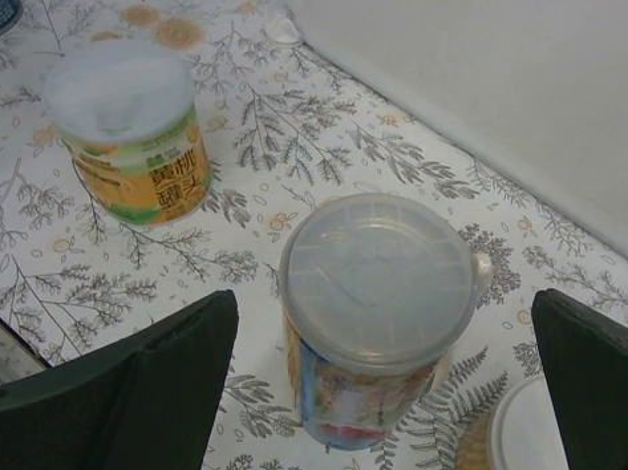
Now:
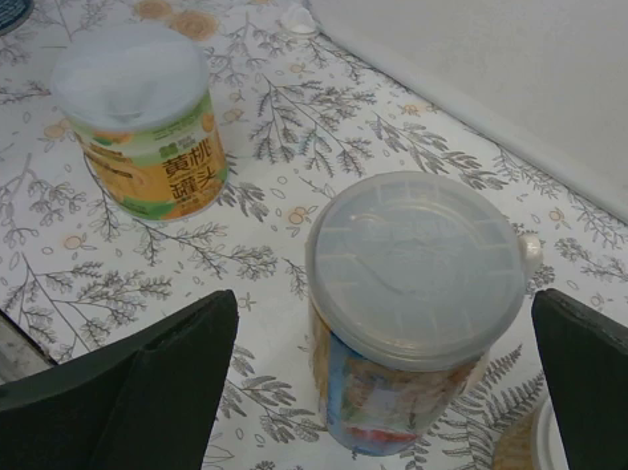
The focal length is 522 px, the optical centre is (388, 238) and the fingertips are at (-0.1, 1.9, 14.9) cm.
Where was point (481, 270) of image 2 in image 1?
[436, 285]
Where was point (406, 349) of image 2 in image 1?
[368, 356]
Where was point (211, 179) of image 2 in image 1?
[196, 187]
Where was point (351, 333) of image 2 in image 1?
[319, 341]
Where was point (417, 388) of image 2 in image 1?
[379, 390]
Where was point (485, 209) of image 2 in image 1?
[443, 228]
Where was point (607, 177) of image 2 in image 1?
[572, 189]
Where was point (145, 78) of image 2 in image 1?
[133, 93]
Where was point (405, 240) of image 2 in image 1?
[369, 257]
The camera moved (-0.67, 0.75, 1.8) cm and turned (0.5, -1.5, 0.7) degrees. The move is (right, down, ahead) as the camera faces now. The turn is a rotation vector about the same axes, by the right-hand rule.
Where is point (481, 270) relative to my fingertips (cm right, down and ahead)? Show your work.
Same point in image 1: (436, 285)
Lens distortion: small
Corrected for the turn = (436, 285) rotated by (-0.5, 1.5, -0.7) degrees = (450, 289)
Disparity in x = 450 - 481 = -31 px
Pixels from centre = 450 - 388 = 62 px
Depth = (focal length * move right - pixels from centre * move ahead) / disparity = (522 * (-0.67) - 62 * 1.8) / (-31) = (-349.74 - 111.6) / (-31) = -461.34 / (-31) = 14.9 cm
Right of the camera = (x - centre x) * depth / focal length = (481 - 388) * 14.9 / 522 = 2.7 cm
Down from the camera = (y - centre y) * depth / focal length = (270 - 238) * 14.9 / 522 = 0.9 cm
From the fingertips = (right, down, depth) - fingertips = (2.7, 0.9, 14.9) - (-0.1, 1.9, 14.9) = (2.8, -1.0, 0.0) cm
If I closed now, would that point be between the fingertips? maybe
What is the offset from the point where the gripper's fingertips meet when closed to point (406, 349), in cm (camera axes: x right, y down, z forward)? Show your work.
Same point in image 1: (368, 356)
Lens distortion: small
Corrected for the turn = (368, 356) rotated by (-0.5, 1.5, -0.7) degrees = (383, 361)
Disparity in x = 383 - 406 = -23 px
Pixels from centre = 383 - 388 = -5 px
Depth = (focal length * move right - pixels from centre * move ahead) / disparity = (522 * (-0.67) - (-5) * 1.8) / (-23) = (-349.74 - (-9)) / (-23) = -340.74 / (-23) = 14.8 cm
Right of the camera = (x - centre x) * depth / focal length = (406 - 388) * 14.8 / 522 = 0.5 cm
Down from the camera = (y - centre y) * depth / focal length = (349 - 238) * 14.8 / 522 = 3.1 cm
From the fingertips = (right, down, depth) - fingertips = (0.5, 3.1, 14.8) - (-0.1, 1.9, 14.9) = (0.6, 1.2, -0.1) cm
If I closed now, would that point be between the fingertips? yes
